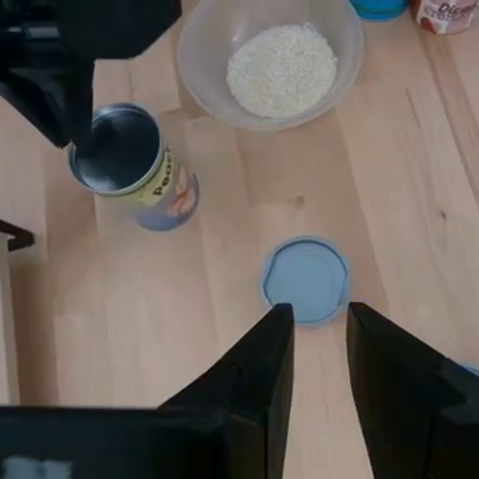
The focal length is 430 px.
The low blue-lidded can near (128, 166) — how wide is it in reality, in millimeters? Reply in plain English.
Around 54 mm, I'd say.
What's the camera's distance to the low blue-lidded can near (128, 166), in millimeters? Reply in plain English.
It's roughly 296 mm from the lens.
